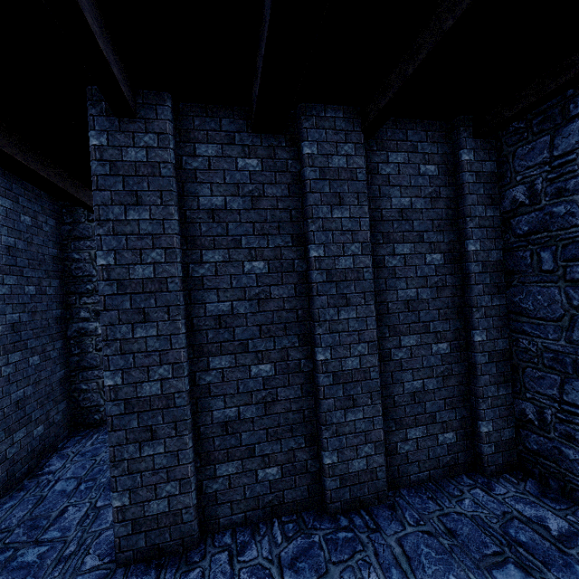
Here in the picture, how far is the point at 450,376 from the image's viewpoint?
192 inches

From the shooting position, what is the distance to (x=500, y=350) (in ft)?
16.0

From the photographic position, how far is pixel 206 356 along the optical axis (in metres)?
4.04

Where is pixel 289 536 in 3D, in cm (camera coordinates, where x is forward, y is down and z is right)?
(387, 331, 1)

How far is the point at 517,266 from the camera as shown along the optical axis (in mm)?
4695

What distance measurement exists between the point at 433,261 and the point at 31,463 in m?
8.70

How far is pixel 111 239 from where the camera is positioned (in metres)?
3.63

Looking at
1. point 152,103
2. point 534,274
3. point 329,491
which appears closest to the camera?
point 152,103

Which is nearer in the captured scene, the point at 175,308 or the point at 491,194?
the point at 175,308

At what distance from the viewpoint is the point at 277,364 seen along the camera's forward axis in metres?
4.25

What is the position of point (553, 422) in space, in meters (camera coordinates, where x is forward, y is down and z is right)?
(4.32, 1.98, 3.94)

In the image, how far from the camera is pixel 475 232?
4.80 meters

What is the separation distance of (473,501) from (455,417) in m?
1.15

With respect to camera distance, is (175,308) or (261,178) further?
(261,178)

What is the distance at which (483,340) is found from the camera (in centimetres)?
480

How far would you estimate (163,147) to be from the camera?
3783 mm

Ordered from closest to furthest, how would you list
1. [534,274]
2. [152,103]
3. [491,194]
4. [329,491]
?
[152,103] < [329,491] < [534,274] < [491,194]

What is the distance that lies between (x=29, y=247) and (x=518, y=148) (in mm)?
9453

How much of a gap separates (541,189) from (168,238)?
5.39 m

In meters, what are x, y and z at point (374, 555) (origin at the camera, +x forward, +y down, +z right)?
(3.53, 3.24, 1.04)

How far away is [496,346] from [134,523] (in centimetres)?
588

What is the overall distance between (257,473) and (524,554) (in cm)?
335

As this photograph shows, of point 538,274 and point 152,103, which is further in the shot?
point 538,274
